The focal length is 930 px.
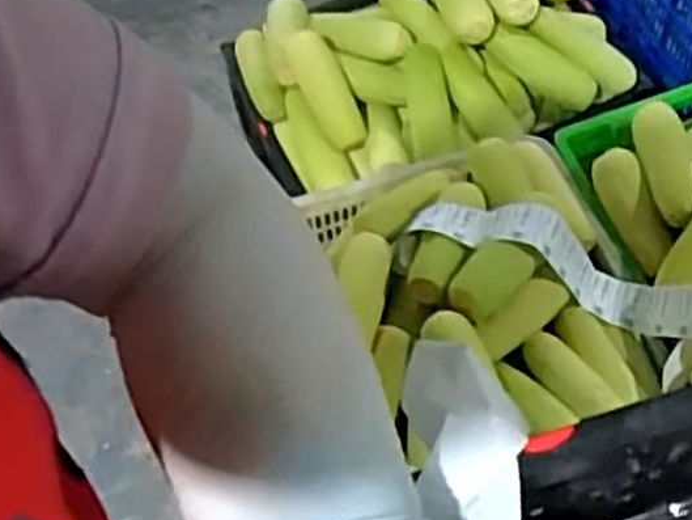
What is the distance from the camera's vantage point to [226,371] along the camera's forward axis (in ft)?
1.06

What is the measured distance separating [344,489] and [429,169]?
1.01m

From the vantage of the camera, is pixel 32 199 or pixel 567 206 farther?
pixel 567 206

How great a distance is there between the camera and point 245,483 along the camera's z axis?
315mm

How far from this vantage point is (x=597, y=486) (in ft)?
1.41

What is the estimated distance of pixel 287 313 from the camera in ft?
1.14

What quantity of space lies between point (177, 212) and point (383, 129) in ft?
3.60

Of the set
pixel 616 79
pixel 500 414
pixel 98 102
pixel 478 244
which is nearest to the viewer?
pixel 98 102

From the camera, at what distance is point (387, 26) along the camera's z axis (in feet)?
4.69

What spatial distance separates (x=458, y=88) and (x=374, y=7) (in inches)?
8.51

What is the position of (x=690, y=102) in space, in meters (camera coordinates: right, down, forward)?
(0.514, -0.234, 1.365)

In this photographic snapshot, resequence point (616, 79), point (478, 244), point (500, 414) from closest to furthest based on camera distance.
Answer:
point (500, 414) < point (478, 244) < point (616, 79)

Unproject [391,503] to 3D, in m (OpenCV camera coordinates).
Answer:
(0.016, 0.085, 0.323)

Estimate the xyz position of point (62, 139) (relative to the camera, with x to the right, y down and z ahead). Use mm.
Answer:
(-90, -38, 299)

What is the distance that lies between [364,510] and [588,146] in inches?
44.01

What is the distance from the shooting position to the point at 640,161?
4.059ft

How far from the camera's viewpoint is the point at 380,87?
1423 millimetres

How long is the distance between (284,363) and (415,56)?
3.659 ft

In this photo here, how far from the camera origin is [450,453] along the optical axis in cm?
36.5

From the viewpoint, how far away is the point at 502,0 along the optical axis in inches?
54.89

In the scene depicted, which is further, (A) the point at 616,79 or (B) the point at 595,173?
(A) the point at 616,79

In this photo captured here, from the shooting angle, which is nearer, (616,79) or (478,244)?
(478,244)

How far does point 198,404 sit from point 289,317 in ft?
0.15
